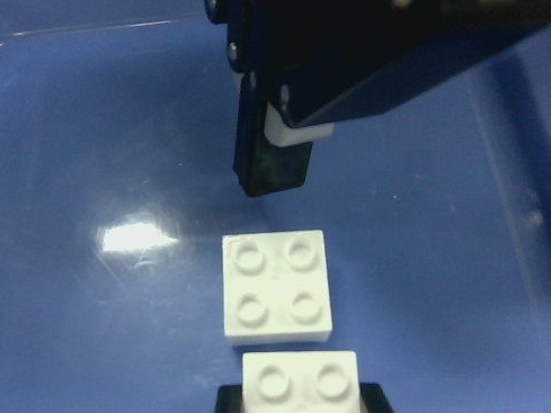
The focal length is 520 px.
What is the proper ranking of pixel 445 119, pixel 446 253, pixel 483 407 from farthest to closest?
pixel 445 119
pixel 446 253
pixel 483 407

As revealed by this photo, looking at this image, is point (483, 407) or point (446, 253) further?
point (446, 253)

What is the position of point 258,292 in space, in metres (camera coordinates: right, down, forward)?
(-0.005, 0.026, 0.157)

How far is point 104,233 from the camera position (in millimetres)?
188

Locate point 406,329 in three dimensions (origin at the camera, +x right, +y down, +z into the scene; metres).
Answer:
(0.043, 0.040, 0.172)

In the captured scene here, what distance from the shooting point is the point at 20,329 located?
174mm

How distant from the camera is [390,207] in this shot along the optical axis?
0.189 metres

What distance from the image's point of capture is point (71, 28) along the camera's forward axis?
224 mm

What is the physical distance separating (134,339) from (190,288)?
2.5 centimetres

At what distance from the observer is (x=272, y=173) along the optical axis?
169 mm

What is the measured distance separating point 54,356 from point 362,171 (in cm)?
12.5

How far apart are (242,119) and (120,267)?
0.236ft

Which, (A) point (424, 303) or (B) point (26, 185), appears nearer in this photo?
(A) point (424, 303)

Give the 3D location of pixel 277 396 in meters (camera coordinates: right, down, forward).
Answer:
(0.001, 0.052, 0.140)

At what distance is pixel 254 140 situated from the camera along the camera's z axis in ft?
0.499

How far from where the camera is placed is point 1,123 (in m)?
0.208

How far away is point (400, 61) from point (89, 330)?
5.46 inches

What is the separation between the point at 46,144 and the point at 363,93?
0.149 metres

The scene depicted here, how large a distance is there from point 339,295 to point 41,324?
0.102 meters

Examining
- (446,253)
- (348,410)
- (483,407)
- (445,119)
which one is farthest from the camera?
(445,119)

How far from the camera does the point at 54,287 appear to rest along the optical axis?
0.590ft

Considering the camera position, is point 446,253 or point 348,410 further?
point 446,253

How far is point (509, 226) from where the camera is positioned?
0.608 feet
